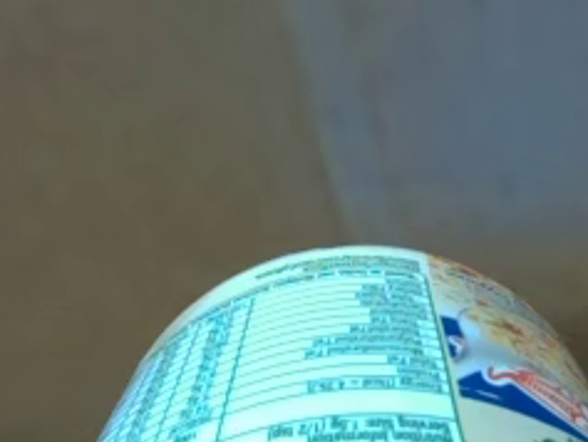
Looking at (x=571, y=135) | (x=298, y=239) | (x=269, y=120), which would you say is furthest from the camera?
(x=298, y=239)

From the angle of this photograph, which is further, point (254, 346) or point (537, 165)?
point (537, 165)

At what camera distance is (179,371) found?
89 millimetres

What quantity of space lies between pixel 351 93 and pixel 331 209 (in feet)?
0.127

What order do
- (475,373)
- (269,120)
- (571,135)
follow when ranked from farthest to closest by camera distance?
(269,120) → (571,135) → (475,373)

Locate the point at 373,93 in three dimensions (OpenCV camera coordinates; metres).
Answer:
(0.020, -0.032, 0.201)

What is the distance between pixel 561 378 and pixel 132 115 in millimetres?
176

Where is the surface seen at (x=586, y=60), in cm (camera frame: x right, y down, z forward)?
(6.5, -3.6, 17.4)

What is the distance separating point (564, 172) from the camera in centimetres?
19.3

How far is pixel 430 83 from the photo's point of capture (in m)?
0.193

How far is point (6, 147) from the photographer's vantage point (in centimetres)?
26.8

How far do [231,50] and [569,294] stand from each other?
111mm

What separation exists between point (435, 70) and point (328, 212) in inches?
2.24

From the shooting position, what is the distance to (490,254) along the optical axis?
0.216 meters

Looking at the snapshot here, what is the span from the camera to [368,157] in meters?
0.214

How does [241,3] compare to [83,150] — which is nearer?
[241,3]

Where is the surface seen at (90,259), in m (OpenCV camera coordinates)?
(-0.068, 0.014, 0.286)

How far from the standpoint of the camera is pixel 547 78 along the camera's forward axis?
18.0 centimetres

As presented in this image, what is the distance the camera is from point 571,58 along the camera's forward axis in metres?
0.175

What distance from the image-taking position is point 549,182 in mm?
196

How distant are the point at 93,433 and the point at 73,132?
0.159 metres

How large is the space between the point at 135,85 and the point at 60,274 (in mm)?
96
